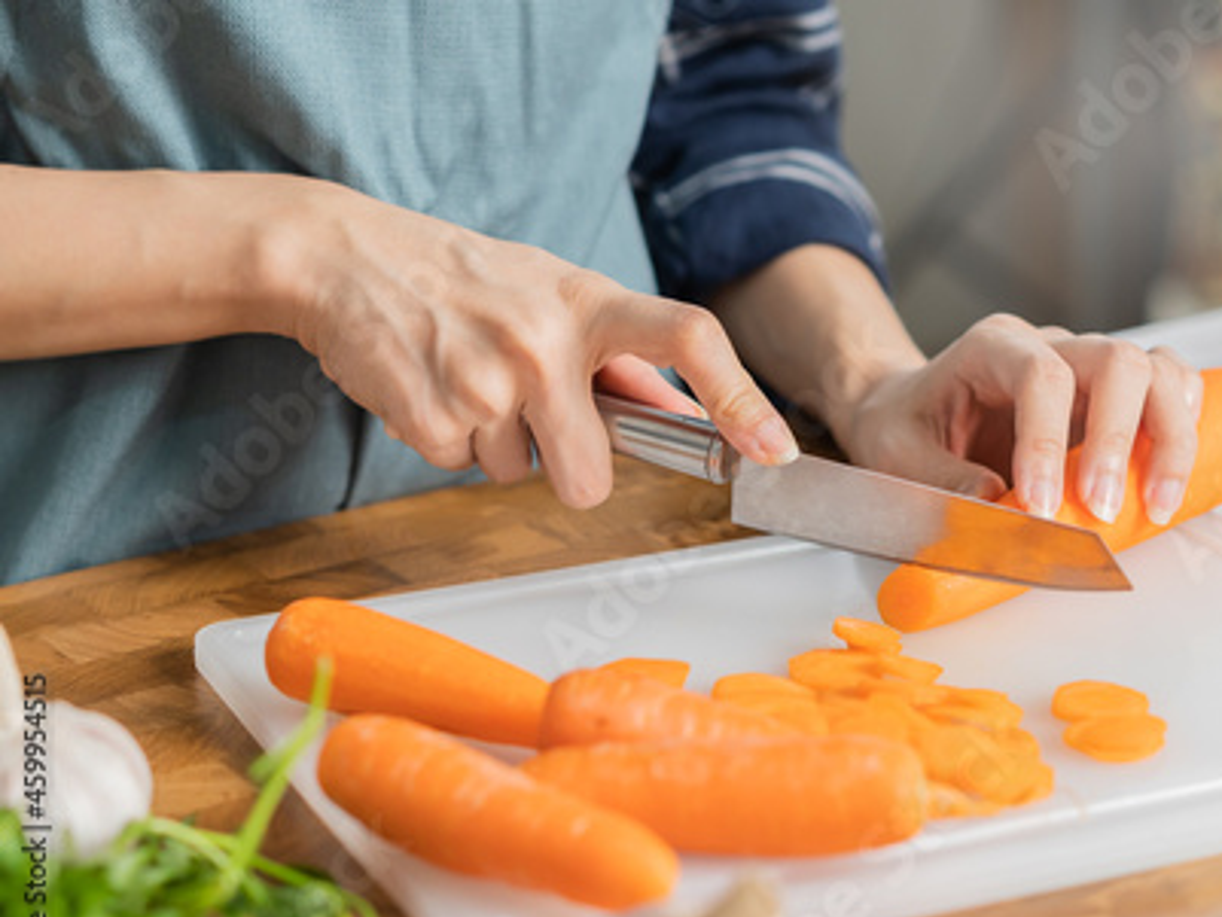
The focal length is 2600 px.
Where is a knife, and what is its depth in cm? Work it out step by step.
Position in the image: (870, 510)
Endpoints: (607, 424), (1126, 583)
Apparent size = sqrt((1126 - 607)^2 + (583 - 424)^2) = 543 px
Real size ≈ 17.5 cm
Distance = focal length * real size / apparent size = 2600 * 17.5 / 543 = 83.8 cm
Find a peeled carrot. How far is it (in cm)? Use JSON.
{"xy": [1211, 485], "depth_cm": 91.0}
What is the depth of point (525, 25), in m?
0.952
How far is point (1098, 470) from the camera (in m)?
0.871
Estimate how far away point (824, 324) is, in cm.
103.1
